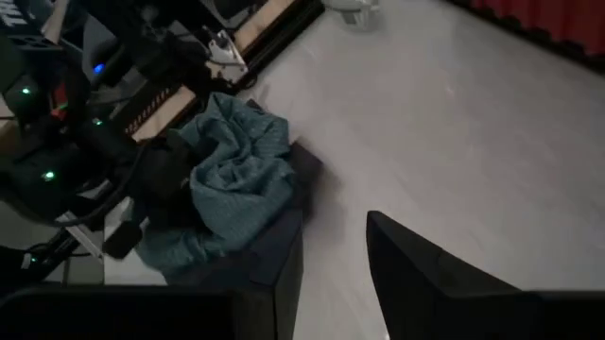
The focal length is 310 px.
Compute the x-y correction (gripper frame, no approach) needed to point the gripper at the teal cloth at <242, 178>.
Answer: Left: 7.8 cm and down: 6.9 cm.
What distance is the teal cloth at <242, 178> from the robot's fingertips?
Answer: 23.7 cm.
